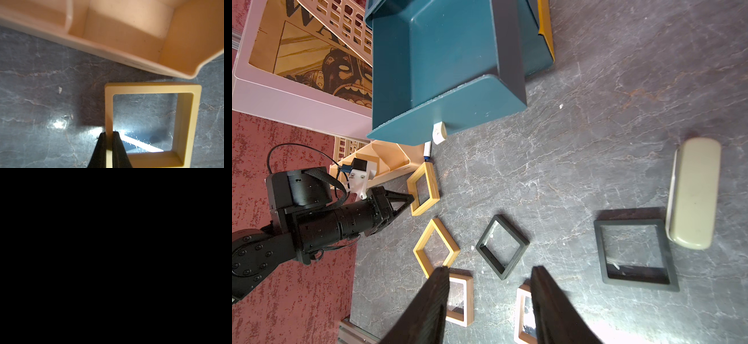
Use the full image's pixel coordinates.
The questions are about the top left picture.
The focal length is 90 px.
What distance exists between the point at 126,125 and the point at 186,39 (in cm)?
9.8

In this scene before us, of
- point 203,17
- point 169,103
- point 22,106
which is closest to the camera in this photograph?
point 203,17

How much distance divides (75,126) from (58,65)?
63 millimetres

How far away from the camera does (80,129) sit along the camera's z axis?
104 millimetres

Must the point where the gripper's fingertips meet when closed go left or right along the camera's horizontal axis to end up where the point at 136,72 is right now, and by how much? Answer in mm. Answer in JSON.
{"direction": "right", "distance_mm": 30}

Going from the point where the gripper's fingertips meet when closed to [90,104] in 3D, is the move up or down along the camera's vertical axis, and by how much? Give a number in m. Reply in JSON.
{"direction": "up", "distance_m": 0.030}

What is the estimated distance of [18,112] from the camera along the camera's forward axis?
0.289 ft

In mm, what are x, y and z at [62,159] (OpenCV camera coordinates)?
(-56, 81, 106)

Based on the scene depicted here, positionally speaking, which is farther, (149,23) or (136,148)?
(136,148)

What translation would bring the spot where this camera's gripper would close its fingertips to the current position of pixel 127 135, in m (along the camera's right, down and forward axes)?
(0.022, 0.010, 0.023)

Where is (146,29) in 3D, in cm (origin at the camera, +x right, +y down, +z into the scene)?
(3.3, -4.9, 9.1)

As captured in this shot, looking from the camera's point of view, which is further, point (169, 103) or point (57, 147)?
point (169, 103)

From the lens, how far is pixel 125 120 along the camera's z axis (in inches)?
4.50

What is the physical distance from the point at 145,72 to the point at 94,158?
90 millimetres

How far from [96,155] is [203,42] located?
0.330 feet

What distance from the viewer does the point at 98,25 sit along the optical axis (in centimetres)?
8.2

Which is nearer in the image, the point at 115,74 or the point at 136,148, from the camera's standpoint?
the point at 115,74

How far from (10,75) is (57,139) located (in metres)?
0.074

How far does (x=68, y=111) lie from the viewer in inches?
3.86

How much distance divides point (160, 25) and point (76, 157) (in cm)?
16.2

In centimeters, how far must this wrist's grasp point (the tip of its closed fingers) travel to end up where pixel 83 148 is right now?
3.9

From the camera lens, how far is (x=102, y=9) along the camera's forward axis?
8.1 cm

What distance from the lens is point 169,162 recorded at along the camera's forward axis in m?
0.105

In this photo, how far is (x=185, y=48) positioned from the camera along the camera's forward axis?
0.241 feet

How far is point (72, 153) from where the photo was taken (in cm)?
10.8

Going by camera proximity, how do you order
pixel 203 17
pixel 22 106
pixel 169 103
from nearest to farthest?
pixel 203 17 < pixel 22 106 < pixel 169 103

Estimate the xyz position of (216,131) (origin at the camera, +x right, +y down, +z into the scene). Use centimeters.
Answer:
(16.1, 6.9, 15.1)
